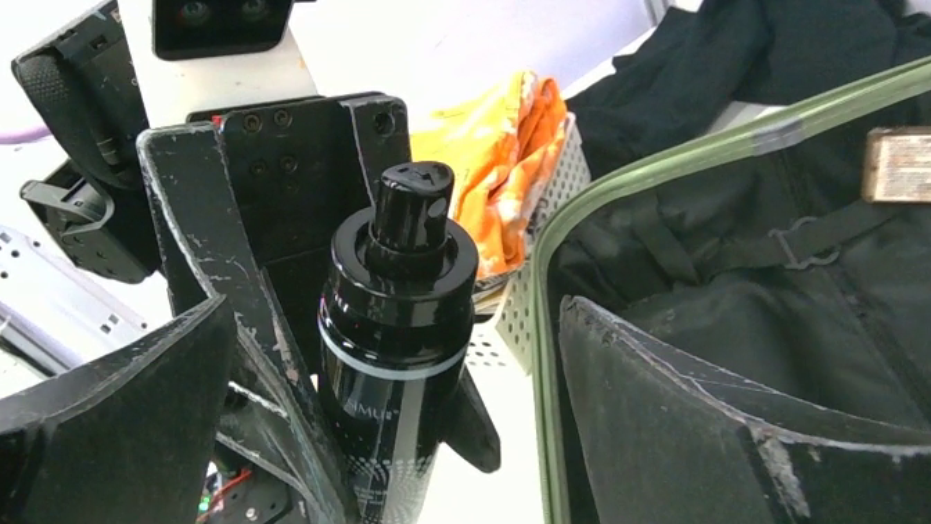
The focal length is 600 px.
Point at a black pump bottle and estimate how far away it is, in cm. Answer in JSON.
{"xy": [398, 293], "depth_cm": 12.7}
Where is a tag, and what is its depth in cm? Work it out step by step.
Pixel: (928, 162)
Opposite edges: (926, 128), (926, 203)
Size in the image = 203 - 128 = 75 px
Physical size ~ 5.1 cm
Depth = focal length * physical size / size in the image = 600 * 5.1 / 75 = 40.8 cm
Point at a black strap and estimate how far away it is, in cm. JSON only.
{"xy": [802, 246], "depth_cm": 44.7}
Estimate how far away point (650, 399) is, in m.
0.090
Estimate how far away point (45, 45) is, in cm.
21.9
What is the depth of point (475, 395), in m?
0.177
